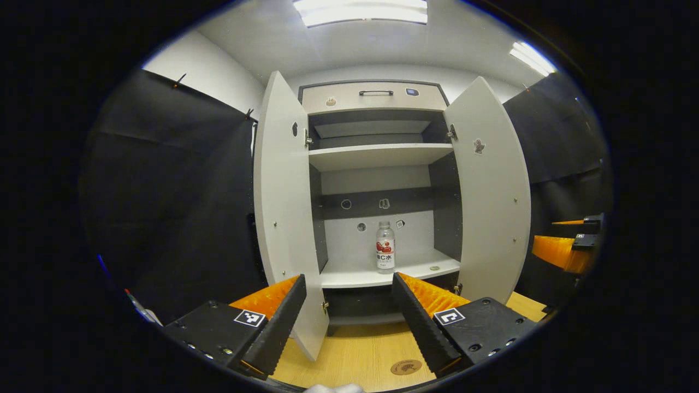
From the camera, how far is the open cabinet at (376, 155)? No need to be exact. I'd say 536 millimetres.
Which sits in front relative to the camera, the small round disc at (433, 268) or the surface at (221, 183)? The small round disc at (433, 268) is closer to the camera.
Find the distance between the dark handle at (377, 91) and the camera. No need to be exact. Its depth is about 450 millimetres.
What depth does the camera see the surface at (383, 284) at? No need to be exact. Close to 449 millimetres.
